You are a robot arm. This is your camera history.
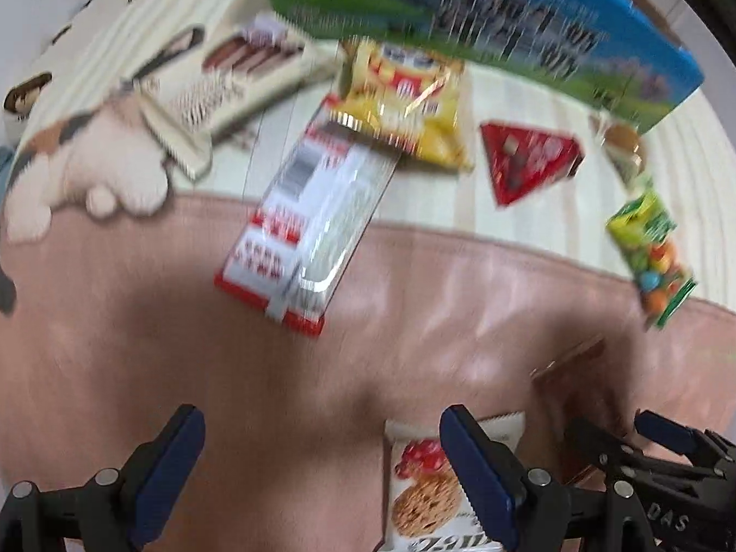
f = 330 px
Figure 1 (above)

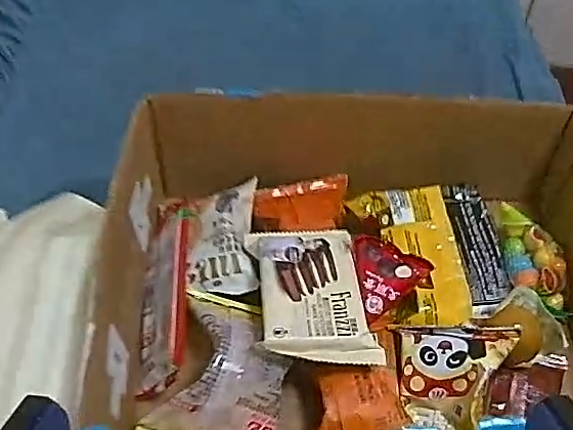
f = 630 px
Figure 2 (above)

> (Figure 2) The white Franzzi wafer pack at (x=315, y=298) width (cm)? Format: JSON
{"result_cm": 6.3}
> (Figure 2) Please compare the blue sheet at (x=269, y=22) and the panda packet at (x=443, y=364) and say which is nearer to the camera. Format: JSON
{"result": "panda packet"}
